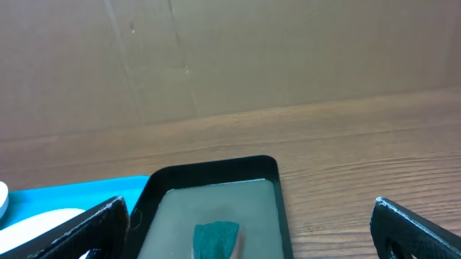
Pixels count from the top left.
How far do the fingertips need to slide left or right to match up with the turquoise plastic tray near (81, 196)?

27.8 cm to the left

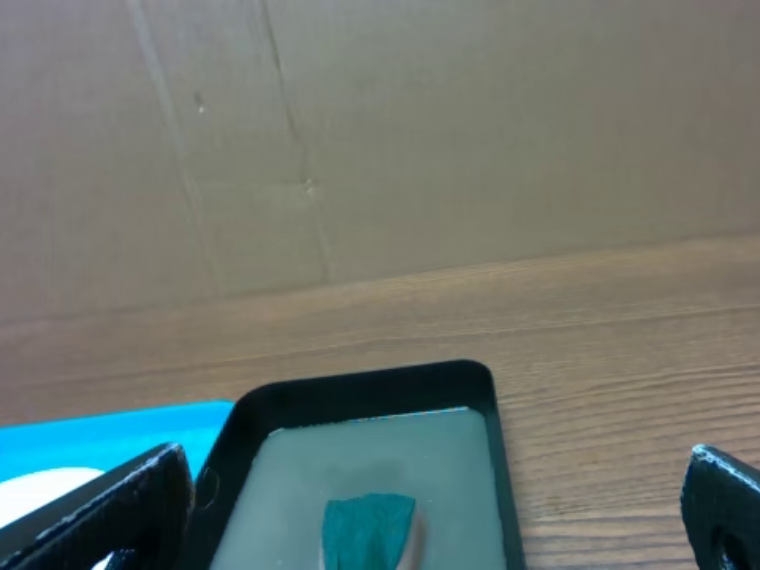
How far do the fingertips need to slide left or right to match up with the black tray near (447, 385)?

0.8 cm to the right

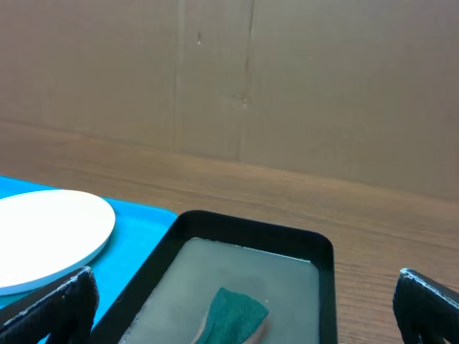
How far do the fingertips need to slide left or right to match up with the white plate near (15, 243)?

27.0 cm to the left

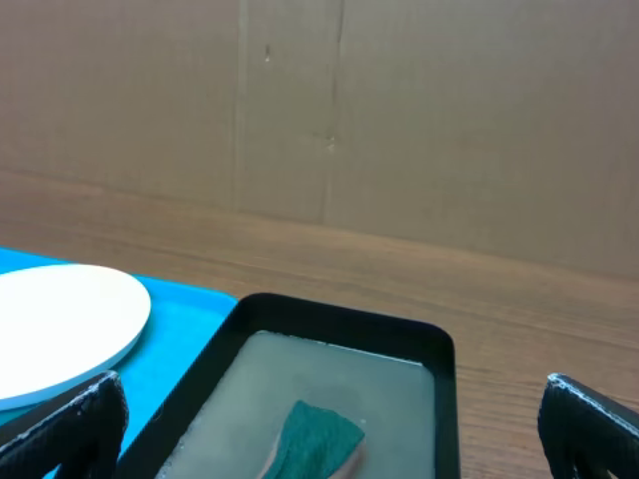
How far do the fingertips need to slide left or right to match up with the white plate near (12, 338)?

27.0 cm to the left

